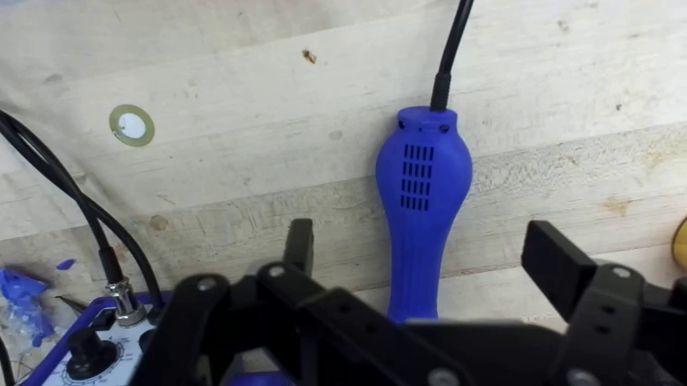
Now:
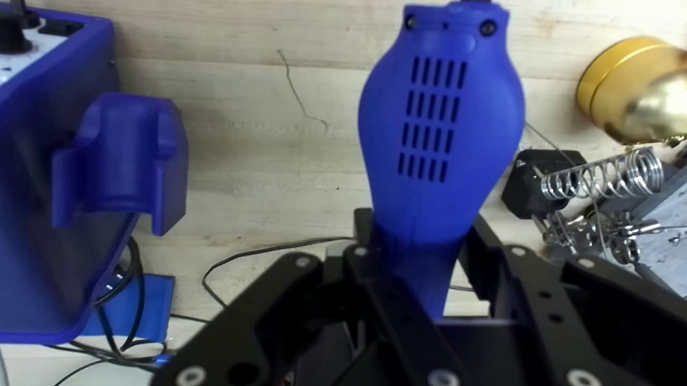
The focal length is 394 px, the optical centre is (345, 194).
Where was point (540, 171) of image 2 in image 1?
hidden
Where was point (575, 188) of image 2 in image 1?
out of view
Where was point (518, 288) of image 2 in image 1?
on the gripper
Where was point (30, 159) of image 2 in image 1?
out of view
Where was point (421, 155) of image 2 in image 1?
moved
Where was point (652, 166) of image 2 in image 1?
out of view
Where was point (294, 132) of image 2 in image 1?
hidden
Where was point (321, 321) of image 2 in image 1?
on the gripper
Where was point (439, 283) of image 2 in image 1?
moved
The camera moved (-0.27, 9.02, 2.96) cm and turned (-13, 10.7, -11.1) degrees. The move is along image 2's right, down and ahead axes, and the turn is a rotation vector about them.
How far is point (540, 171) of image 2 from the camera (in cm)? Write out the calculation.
In image 1: hidden, so can't triangulate
Depth by eye ≈ 31.2 cm
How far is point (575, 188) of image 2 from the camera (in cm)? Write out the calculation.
In image 1: out of view, so can't triangulate
Depth by eye ≈ 30.0 cm
